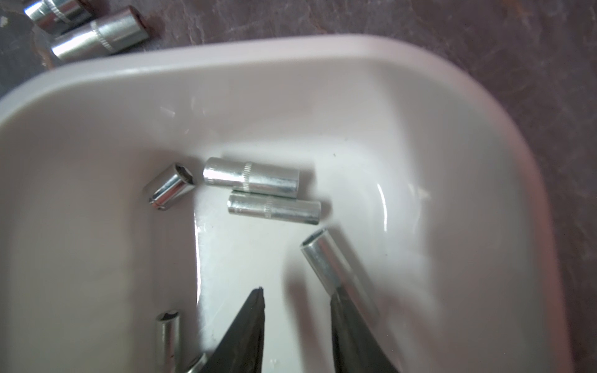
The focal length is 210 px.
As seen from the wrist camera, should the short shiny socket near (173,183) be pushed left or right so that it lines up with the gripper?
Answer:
Right
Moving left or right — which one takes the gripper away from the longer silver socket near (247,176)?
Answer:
Right
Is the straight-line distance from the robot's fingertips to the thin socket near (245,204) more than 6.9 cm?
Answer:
No
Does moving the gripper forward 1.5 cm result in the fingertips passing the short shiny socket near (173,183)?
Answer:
No
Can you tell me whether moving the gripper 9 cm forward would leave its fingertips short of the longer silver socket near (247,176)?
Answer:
No
